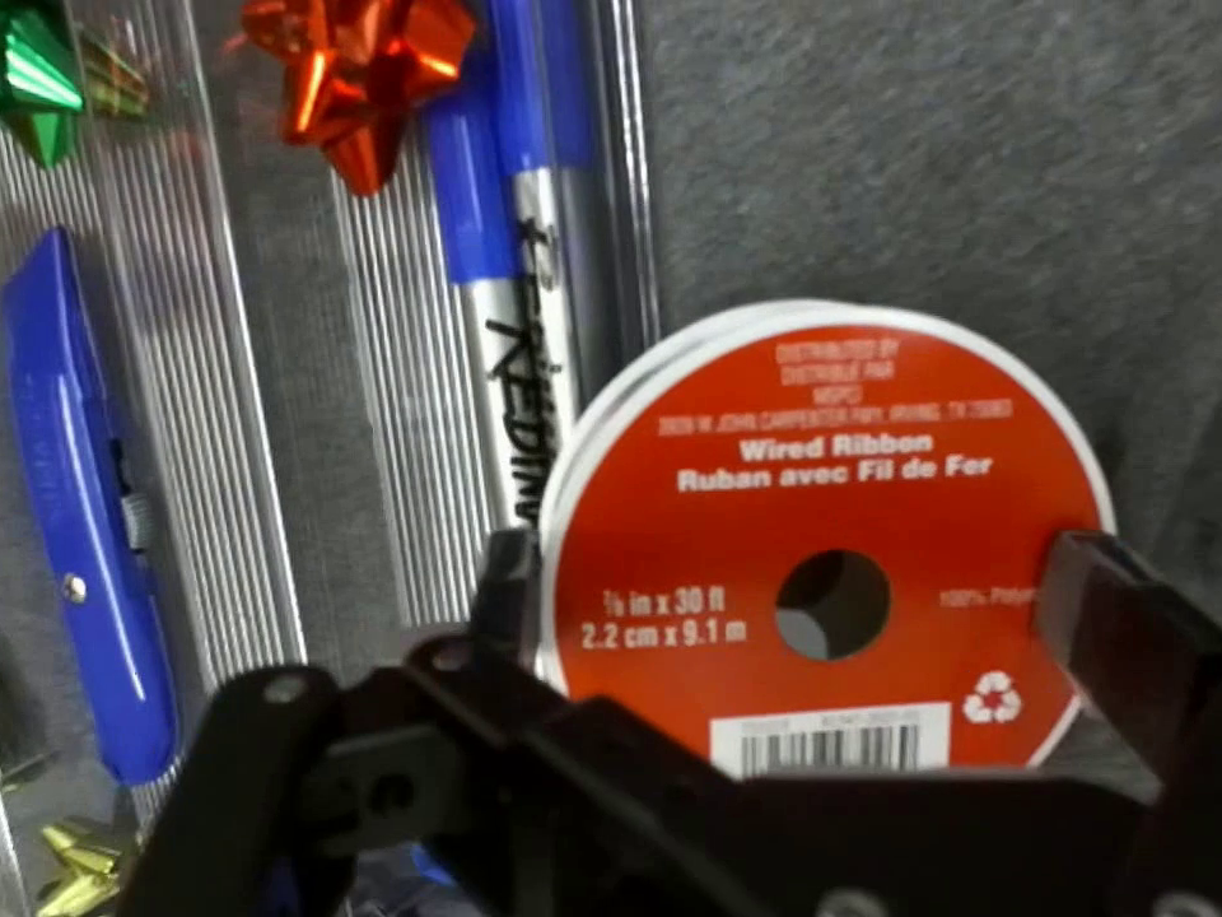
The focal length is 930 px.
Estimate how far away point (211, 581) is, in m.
0.235
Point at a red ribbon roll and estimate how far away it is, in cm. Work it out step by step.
Position in the image: (699, 534)
Opposite edges: (542, 530), (1047, 544)
Apparent size = √((1047 - 542)² + (544 - 530)²) = 505 px
True size ≈ 8.5 cm
Depth = focal length · true size / apparent size = 930 · 8.5 / 505 = 15.7 cm
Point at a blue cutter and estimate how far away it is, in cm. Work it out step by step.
Position in the image: (82, 511)
Opposite edges: (23, 263), (152, 780)
Apparent size = √((152 - 23)² + (780 - 263)²) = 533 px
True size ≈ 13.3 cm
Depth = focal length · true size / apparent size = 930 · 13.3 / 533 = 23.2 cm
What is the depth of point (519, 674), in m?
0.112
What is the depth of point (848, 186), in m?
0.178
